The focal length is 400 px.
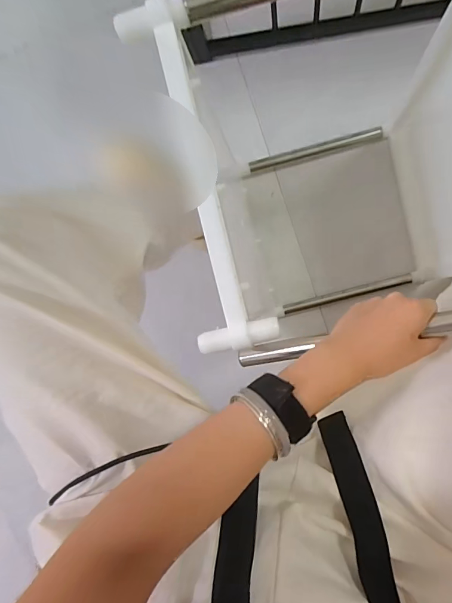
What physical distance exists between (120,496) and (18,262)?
0.768 feet

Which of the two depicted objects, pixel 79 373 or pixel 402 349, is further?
pixel 79 373

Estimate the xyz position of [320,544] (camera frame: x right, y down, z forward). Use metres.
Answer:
(0.085, 0.221, 0.329)

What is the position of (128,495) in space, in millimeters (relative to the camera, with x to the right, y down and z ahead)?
(-61, 125, 253)

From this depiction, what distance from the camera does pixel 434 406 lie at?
0.341 meters

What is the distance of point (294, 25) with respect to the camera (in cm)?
74.2

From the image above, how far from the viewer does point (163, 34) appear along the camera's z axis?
374 mm

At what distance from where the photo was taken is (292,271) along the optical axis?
0.801 metres

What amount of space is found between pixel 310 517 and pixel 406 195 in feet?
1.971

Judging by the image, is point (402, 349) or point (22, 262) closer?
point (402, 349)

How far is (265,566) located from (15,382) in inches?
10.45

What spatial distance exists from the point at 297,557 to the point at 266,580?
0.035 meters

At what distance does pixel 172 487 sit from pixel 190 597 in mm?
110

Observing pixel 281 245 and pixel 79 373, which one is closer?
pixel 79 373

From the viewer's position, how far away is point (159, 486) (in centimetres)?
25.9

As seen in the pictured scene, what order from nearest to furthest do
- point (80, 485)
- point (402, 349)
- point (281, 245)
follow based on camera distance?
point (402, 349) → point (80, 485) → point (281, 245)

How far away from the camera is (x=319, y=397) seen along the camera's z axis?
0.951 feet

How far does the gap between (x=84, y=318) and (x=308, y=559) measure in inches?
11.48

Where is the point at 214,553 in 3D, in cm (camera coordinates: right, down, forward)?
(-0.9, 21.2, 31.6)

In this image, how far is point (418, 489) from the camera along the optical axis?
325 mm

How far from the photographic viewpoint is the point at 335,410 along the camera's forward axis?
42.9 centimetres

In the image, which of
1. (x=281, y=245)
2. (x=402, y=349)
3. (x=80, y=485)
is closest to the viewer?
(x=402, y=349)

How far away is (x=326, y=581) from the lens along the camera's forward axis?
0.298 m
